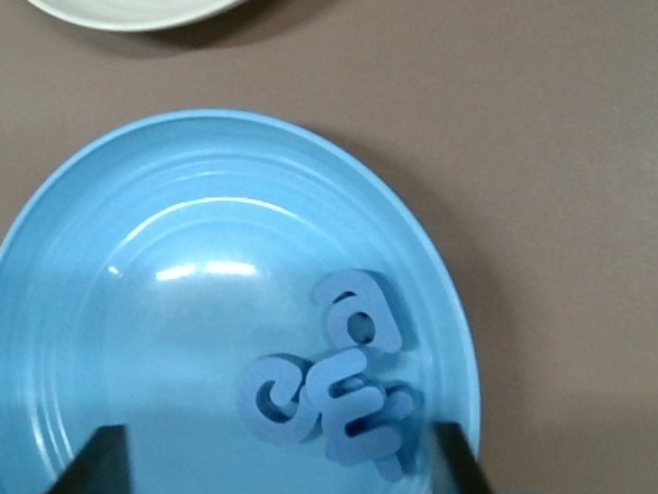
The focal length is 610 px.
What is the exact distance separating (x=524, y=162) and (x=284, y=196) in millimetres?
88

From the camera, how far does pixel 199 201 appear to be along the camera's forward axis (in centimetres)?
24.7

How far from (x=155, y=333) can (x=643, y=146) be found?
197mm

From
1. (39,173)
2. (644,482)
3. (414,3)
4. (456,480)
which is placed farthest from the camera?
(39,173)

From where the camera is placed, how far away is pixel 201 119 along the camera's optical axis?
0.226m

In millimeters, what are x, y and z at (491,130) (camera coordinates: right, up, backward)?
(56, 40, -210)

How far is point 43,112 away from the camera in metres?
0.278

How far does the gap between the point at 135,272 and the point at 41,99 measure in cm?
9.7

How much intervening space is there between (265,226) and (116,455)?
11.2 cm

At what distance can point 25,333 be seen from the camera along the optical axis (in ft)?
0.872

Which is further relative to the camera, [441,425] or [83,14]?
[83,14]

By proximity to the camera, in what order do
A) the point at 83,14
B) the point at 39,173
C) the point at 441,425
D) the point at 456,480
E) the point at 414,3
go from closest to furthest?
the point at 456,480, the point at 441,425, the point at 414,3, the point at 83,14, the point at 39,173

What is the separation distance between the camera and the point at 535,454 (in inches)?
8.13

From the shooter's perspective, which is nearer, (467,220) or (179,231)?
(467,220)

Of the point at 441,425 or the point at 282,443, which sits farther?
the point at 282,443

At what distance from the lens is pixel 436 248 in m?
0.215

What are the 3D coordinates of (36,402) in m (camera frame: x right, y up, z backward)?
(-0.129, -0.068, -0.266)

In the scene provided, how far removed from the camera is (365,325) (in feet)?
0.725

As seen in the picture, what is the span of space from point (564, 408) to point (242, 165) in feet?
0.475

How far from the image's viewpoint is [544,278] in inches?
8.07

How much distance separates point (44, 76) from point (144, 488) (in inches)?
7.51

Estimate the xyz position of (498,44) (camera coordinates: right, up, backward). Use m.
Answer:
(0.059, 0.071, -0.209)

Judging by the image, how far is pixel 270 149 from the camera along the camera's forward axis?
0.745ft
